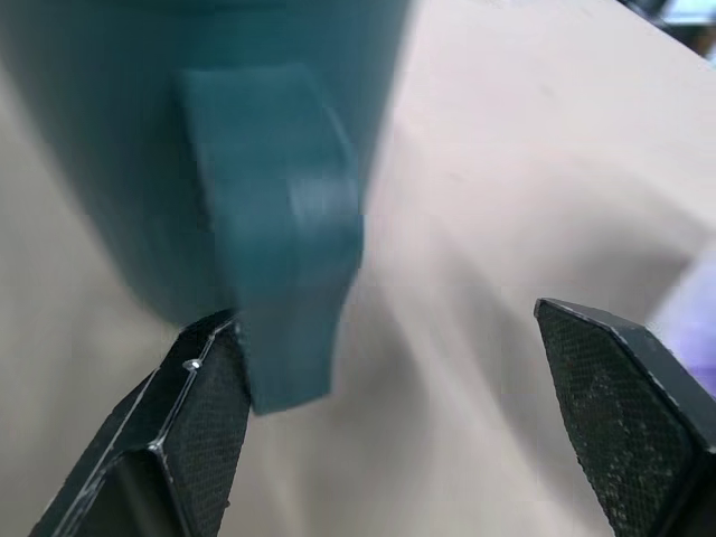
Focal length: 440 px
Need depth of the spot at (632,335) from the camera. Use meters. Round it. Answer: 0.07 m
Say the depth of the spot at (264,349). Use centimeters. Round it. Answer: 8 cm
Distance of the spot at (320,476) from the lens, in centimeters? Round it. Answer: 9 cm
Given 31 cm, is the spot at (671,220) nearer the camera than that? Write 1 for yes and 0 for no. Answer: 1
